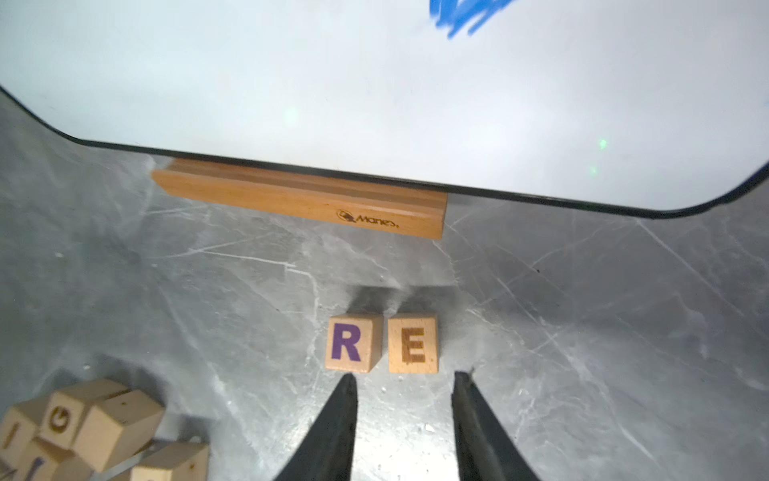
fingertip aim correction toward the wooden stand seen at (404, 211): right 0.4 centimetres; up 3.4 centimetres
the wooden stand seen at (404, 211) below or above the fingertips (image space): above
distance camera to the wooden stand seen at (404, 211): 14.3 centimetres
